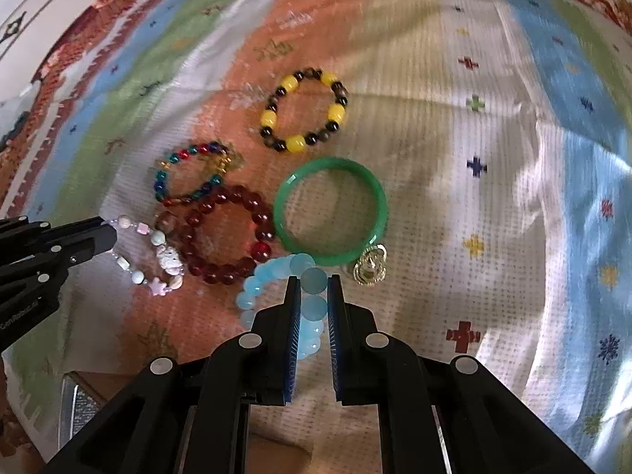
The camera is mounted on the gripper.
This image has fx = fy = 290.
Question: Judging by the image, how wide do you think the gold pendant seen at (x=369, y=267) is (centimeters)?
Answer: That'd be about 1.9 centimeters.

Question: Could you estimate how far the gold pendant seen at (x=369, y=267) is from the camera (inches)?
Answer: About 6.6 inches from the camera.

